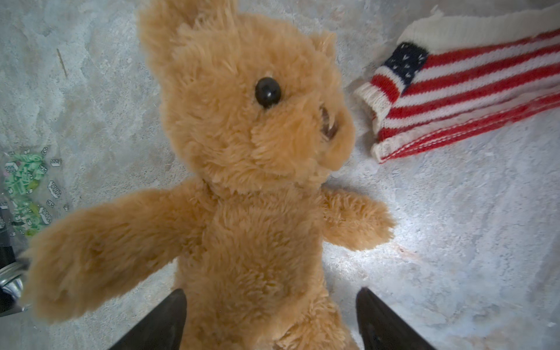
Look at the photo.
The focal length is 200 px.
> Give the 3D distance separating point (437, 279) and point (403, 188). Report lengths in m.
0.084 m
> For point (437, 279) and point (498, 52), whose distance to the camera is larger?
point (437, 279)
> closer to camera: point (211, 305) or point (49, 240)?
point (49, 240)
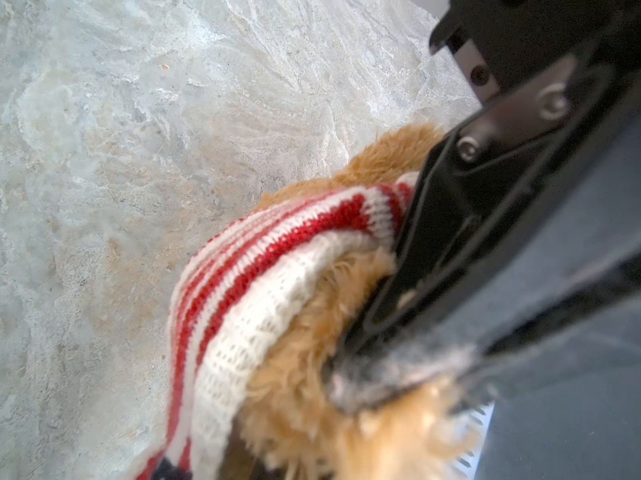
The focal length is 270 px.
> Give the 3D distance separating point (529, 455) and point (359, 236). Report lengths in m.
0.412 m
> For point (129, 140) and point (252, 333), whose distance to the camera is larger?
point (129, 140)
> closer to camera: point (344, 51) or point (529, 455)?
point (529, 455)
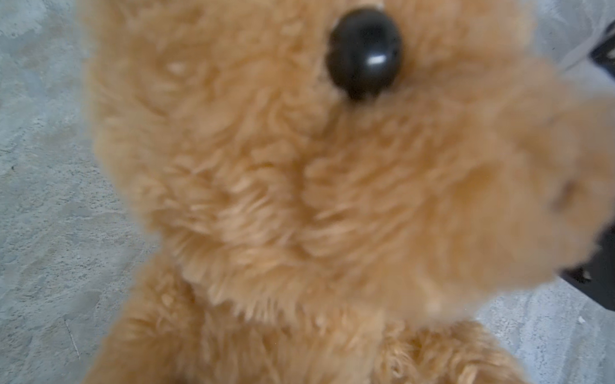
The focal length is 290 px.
> Give the 3D distance separating point (101, 295) and point (79, 304). Report lengths in m.
0.013 m
> For point (369, 141) and point (101, 295), whose distance to the camera is larger?
point (101, 295)
